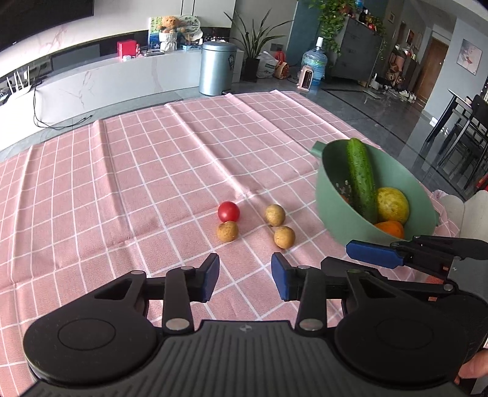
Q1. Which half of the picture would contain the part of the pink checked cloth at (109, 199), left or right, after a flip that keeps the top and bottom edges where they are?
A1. right

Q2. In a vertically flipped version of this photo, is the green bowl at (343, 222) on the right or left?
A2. right

